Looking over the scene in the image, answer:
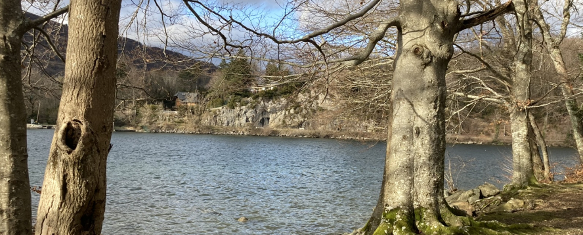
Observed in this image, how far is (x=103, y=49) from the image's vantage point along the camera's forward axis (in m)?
3.35

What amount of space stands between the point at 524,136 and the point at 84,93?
10.4 m

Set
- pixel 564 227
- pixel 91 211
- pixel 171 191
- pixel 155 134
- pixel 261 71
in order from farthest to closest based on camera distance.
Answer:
pixel 155 134
pixel 171 191
pixel 261 71
pixel 564 227
pixel 91 211

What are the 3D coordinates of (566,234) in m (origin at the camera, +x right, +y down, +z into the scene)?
(3.78, 1.60, 6.22)

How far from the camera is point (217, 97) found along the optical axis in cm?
818

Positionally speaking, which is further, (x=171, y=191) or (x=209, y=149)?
(x=209, y=149)

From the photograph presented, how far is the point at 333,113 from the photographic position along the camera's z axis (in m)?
12.9

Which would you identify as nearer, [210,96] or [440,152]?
[440,152]

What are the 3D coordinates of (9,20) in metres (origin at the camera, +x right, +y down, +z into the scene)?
(-3.12, -1.08, 5.11)

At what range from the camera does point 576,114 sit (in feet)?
49.3

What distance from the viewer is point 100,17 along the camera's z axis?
3.34 meters

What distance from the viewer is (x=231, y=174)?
25783 mm

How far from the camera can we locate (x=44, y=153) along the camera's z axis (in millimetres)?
30383

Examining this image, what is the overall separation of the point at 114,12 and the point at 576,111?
1592 centimetres

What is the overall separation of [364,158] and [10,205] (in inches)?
1246

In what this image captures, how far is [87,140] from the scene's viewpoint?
3202mm

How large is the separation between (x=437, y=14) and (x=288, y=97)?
372 centimetres

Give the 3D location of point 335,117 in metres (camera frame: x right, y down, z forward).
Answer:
(1.25, -0.01, 12.90)

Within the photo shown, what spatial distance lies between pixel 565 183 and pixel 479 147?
38.9m

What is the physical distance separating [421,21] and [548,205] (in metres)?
5.49

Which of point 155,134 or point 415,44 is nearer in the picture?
point 415,44

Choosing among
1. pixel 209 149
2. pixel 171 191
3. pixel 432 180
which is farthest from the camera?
pixel 209 149

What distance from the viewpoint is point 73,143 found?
3.26 metres
